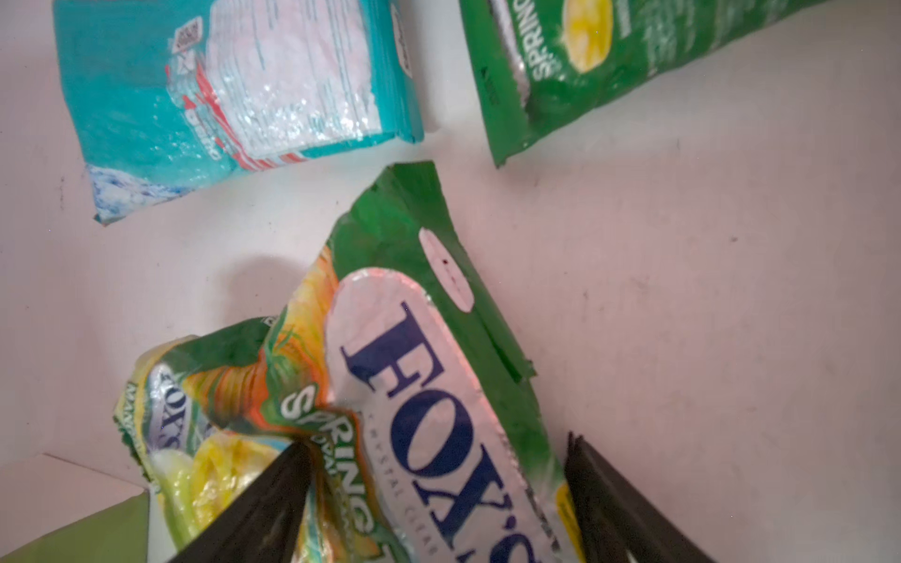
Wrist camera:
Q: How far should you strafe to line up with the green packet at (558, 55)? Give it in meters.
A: right 0.030
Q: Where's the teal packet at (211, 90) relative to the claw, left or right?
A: left
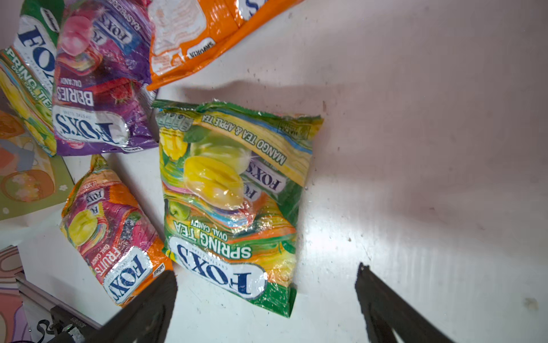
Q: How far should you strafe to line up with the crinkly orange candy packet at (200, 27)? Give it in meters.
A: left 0.042
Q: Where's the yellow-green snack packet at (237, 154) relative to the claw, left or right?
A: left
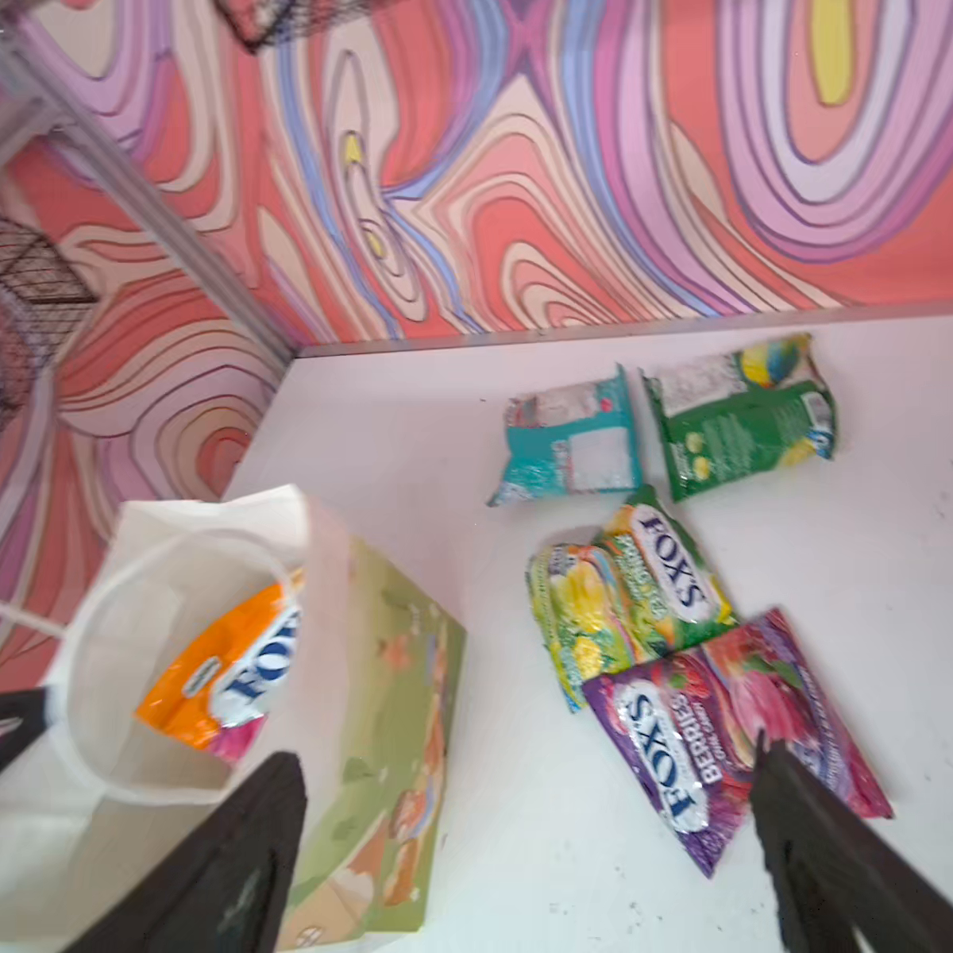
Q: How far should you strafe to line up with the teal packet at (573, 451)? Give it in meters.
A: right 0.044
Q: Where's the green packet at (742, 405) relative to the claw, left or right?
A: right
